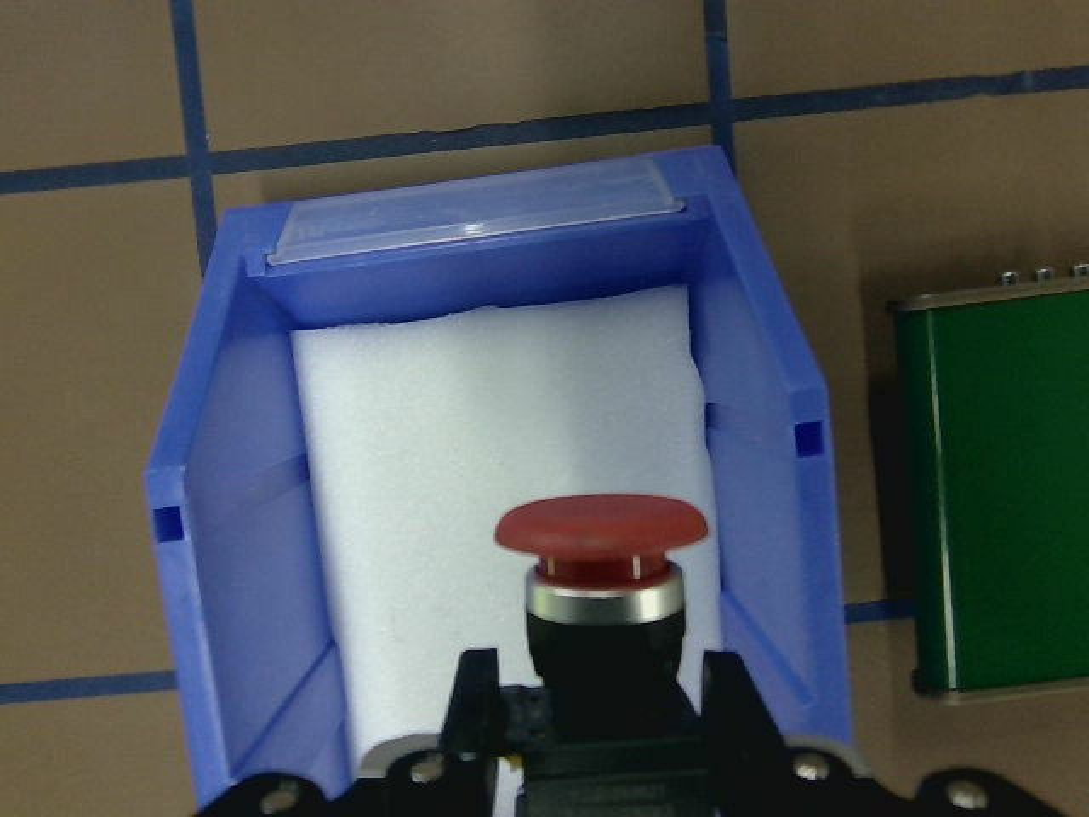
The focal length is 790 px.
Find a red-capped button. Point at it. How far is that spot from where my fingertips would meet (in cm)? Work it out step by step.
Where the fingertips would meet: at (610, 694), depth ~ 16.0 cm
Red-capped button: at (596, 540), depth ~ 12.8 cm
Ahead = object depth - fingertip depth = 12.8 - 16.0 = -3.2 cm
Right of the fingertips ~ -0.5 cm
Down from the fingertips ~ -3.7 cm
Total distance = sqrt(ahead**2 + right**2 + down**2) = sqrt((-3.2)**2 + (-0.5)**2 + (-3.7)**2) = 4.9 cm
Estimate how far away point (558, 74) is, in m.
0.358
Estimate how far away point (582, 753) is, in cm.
12.8
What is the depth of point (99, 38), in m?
0.353
